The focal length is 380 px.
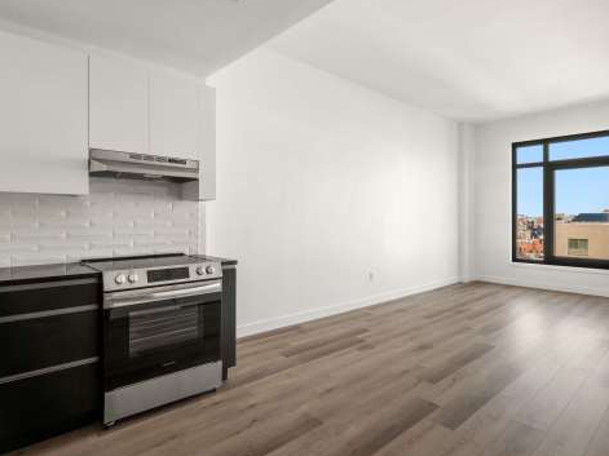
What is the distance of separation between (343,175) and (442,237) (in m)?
2.81

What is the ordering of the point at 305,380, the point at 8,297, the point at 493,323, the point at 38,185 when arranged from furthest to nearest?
the point at 493,323
the point at 305,380
the point at 38,185
the point at 8,297

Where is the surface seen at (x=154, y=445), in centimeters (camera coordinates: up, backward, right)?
(-119, -210, -82)

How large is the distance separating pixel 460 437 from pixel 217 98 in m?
3.31

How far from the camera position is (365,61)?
4280 mm

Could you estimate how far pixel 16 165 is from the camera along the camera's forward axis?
2.22 m

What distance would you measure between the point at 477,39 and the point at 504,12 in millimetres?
506

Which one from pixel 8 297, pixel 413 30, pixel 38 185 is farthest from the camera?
pixel 413 30

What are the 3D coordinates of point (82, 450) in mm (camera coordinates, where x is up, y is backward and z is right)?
(-1190, -2049, -1196)

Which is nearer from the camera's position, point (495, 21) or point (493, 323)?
point (495, 21)

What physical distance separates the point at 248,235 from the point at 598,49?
4145mm

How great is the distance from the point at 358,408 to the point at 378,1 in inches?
121

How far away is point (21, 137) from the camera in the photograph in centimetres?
223

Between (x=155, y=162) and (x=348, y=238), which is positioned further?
(x=348, y=238)

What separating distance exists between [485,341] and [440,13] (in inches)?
121

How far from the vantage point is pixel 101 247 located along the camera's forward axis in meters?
2.85

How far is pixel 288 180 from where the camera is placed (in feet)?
14.0

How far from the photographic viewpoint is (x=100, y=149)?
2.49 metres

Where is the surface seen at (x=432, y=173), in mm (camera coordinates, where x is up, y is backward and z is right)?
(939, -6509, 2179)

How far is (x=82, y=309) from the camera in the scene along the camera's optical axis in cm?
218

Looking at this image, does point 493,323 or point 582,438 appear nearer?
point 582,438

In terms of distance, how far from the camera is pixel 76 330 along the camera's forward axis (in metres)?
2.16

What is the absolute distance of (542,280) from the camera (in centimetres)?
648
